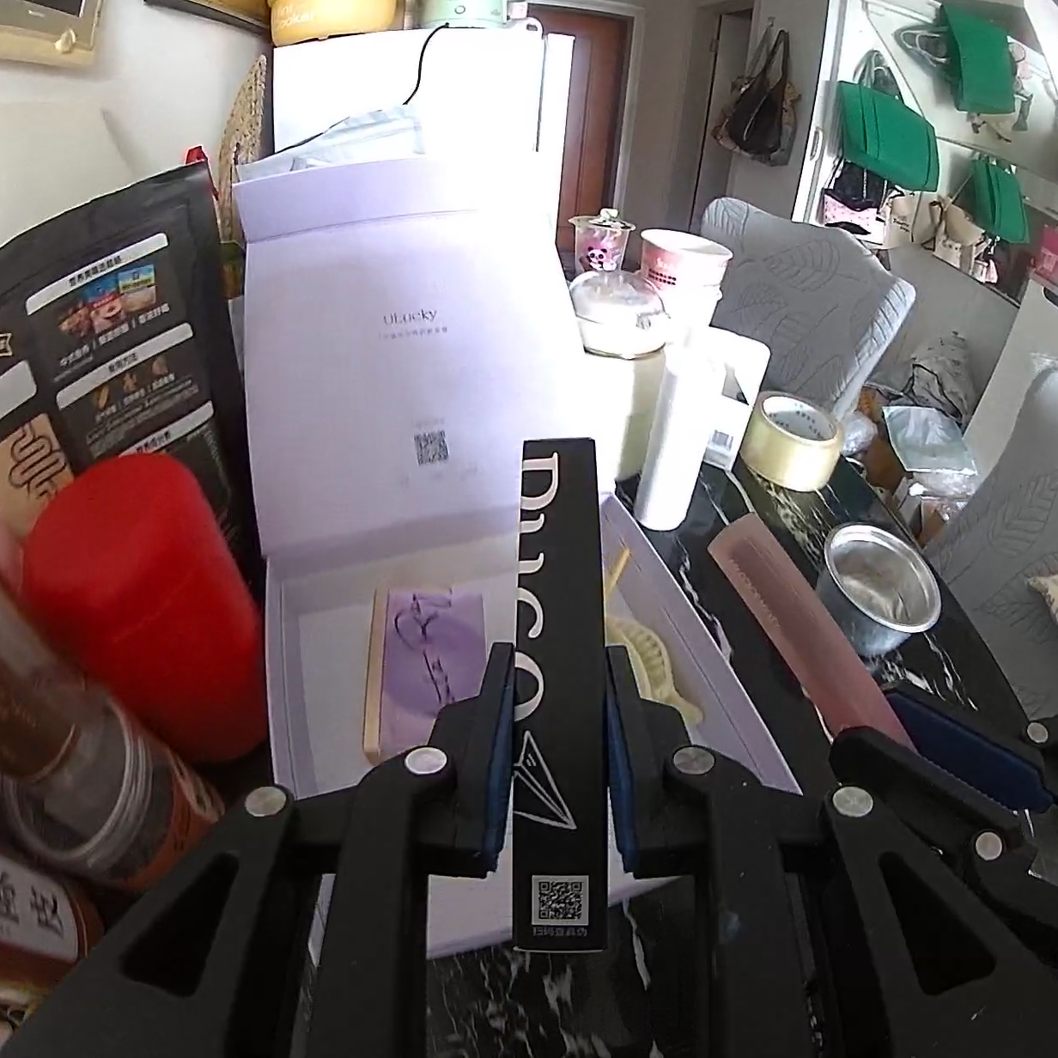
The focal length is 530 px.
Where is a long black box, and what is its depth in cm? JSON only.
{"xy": [562, 668], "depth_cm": 10.4}
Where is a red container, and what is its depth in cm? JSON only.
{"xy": [128, 571], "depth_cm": 15.1}
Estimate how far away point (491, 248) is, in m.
0.333
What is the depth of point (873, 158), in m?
1.164
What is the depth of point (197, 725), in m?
0.200
